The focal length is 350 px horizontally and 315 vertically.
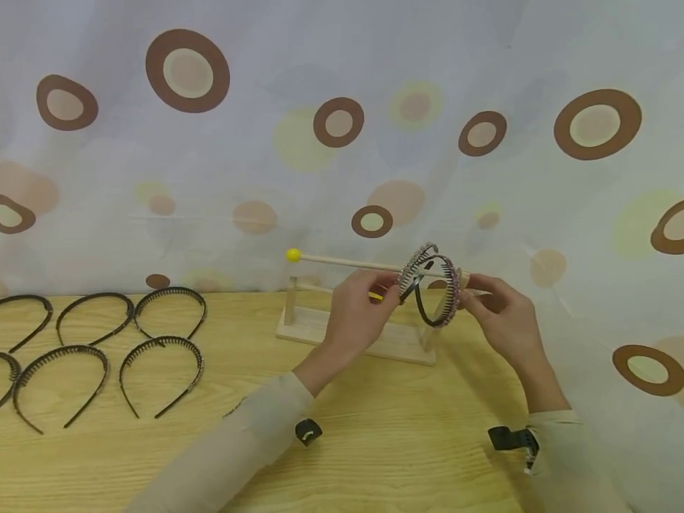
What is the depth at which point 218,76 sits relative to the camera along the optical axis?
17.26 inches

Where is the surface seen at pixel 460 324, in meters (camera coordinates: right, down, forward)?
(0.216, 0.139, 0.671)

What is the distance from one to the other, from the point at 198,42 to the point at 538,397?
0.628 m

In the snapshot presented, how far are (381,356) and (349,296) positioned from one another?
21.9 centimetres

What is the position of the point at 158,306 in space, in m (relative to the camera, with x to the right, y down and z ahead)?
(-0.338, 0.102, 0.622)

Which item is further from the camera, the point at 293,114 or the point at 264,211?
the point at 264,211

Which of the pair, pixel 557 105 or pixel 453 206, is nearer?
pixel 557 105

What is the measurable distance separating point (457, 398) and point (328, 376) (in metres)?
0.268

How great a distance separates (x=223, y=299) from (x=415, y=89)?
50.8 centimetres

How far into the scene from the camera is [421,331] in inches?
25.85

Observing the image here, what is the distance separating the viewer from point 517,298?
19.05 inches

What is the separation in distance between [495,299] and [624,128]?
29.9 cm

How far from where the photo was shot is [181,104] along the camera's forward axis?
451 mm

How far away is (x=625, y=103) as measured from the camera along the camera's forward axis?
499mm

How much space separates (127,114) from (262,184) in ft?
0.680

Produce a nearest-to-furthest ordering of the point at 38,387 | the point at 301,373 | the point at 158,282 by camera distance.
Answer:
the point at 301,373 → the point at 38,387 → the point at 158,282

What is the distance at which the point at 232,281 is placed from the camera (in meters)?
0.676

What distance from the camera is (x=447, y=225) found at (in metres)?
0.679

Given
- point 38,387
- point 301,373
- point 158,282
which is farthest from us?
point 158,282

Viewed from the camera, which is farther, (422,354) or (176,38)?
(422,354)

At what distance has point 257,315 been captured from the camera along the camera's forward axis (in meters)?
0.652

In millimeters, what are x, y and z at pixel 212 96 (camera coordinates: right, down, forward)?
(-171, -234, 452)

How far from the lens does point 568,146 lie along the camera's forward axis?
0.566m
